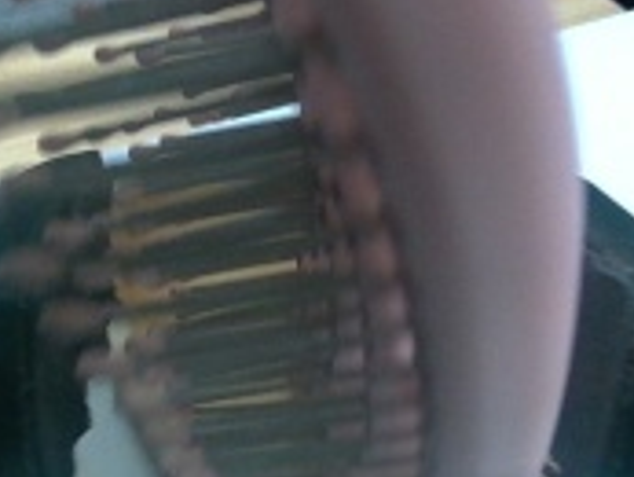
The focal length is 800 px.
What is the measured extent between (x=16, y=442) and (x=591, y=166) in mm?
313

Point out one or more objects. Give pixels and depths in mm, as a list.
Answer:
- brush (434,119): 56 mm

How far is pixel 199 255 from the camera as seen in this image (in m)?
0.075

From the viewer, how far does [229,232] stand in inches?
2.90

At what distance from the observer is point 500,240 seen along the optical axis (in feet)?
0.204

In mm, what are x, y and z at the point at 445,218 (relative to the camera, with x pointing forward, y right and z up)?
(60, 9, 2)

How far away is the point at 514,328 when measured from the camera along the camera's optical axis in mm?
68

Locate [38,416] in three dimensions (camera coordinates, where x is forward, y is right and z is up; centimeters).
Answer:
(7.6, -2.7, -1.7)

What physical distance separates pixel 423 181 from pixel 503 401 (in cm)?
2.5

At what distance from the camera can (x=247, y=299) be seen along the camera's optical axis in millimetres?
76

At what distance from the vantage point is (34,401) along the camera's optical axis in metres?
0.075

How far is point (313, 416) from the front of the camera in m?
0.081

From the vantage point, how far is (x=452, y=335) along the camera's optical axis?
6.8 centimetres
